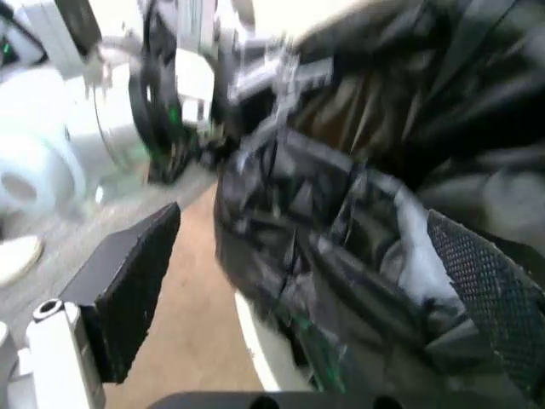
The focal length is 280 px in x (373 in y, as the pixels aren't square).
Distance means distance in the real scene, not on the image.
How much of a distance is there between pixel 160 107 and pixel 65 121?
7.4 cm

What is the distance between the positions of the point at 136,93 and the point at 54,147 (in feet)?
0.25

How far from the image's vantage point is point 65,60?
0.669ft

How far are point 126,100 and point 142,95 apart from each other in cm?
1.3

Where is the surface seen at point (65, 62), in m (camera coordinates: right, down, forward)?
(-0.152, -0.080, 0.205)

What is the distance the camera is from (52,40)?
0.20 meters

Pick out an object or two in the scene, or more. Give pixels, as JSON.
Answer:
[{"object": "bag", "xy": [358, 248]}]

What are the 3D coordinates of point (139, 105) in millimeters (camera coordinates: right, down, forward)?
(-102, -59, 216)

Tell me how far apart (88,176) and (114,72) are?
72 mm

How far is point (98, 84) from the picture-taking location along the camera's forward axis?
216mm

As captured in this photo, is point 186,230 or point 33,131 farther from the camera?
point 186,230

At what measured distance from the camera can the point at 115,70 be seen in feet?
0.73

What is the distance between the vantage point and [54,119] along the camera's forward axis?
0.704ft

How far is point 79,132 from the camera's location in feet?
0.71

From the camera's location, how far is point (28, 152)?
0.21 metres

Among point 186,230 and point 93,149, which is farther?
point 186,230

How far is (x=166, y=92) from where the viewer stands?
8.62 inches
